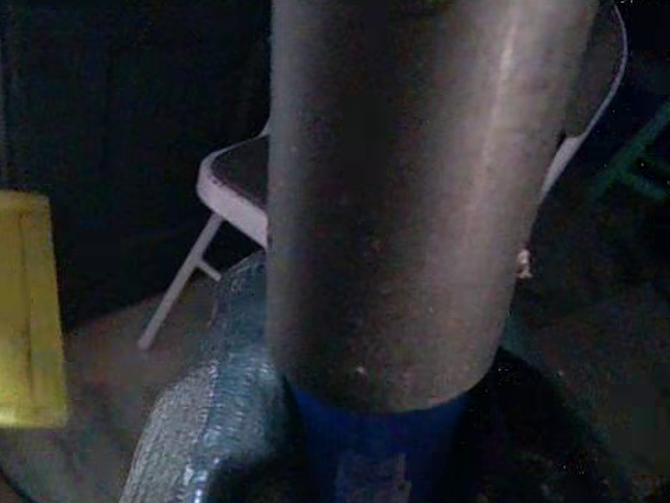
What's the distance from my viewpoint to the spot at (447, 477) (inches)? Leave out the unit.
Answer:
2.8
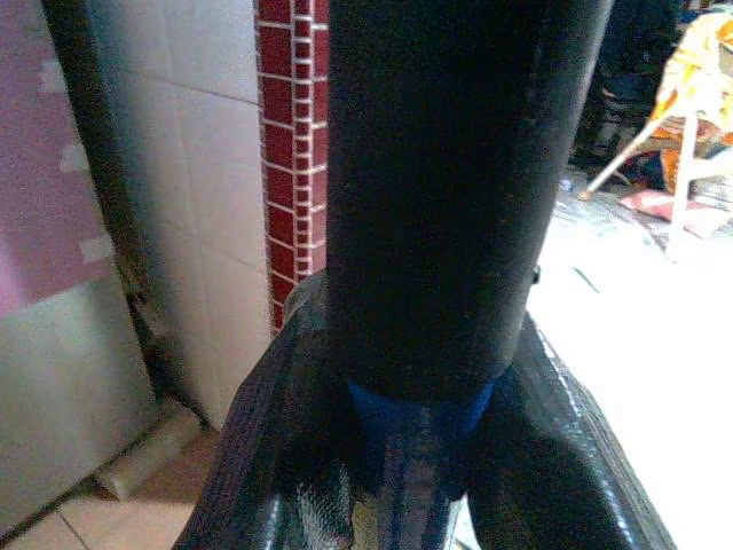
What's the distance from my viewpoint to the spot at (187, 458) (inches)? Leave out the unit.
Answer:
36.3
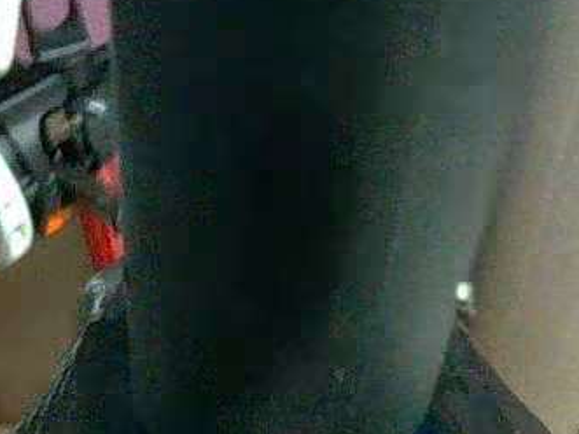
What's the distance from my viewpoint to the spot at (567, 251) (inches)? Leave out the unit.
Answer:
28.2
